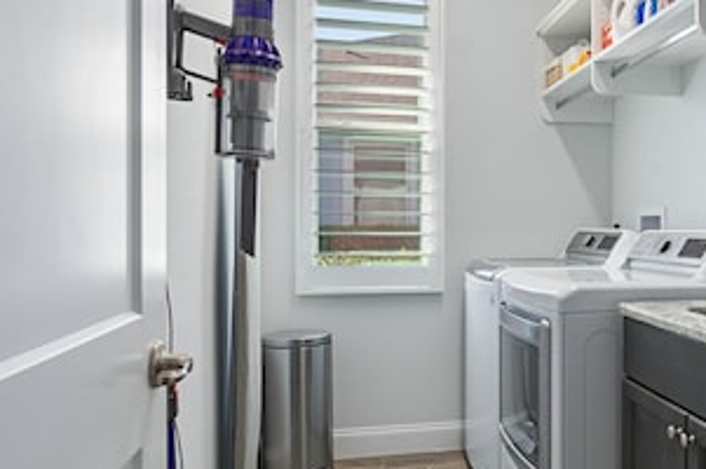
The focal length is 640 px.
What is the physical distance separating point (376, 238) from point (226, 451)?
4.31 ft

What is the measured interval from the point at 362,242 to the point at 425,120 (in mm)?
697

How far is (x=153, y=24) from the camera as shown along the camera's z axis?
40.7 inches

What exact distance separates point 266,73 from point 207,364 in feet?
3.24

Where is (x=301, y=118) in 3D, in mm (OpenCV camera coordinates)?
(-215, -567, 3255)

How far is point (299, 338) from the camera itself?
2957 mm

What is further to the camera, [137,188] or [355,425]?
[355,425]

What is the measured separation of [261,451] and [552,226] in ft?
5.82

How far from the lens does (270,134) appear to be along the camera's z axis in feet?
5.20

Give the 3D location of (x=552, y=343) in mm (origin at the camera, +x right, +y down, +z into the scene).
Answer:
(606, 332, 1846)

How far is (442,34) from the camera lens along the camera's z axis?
3224 mm

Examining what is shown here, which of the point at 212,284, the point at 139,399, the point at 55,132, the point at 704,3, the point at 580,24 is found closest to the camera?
the point at 55,132

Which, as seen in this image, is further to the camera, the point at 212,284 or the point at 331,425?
the point at 331,425

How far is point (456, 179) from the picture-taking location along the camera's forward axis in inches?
129

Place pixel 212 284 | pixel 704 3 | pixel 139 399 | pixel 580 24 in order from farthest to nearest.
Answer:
pixel 580 24, pixel 212 284, pixel 704 3, pixel 139 399

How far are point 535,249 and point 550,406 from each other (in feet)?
5.12

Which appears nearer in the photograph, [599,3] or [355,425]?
[599,3]

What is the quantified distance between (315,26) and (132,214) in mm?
2486

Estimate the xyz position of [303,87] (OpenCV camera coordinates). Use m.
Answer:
(-0.20, -0.72, 3.25)

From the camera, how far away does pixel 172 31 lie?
4.31 ft

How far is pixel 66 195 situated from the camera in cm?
77

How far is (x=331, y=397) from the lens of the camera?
3076 mm

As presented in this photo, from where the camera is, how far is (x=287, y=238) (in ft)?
10.8
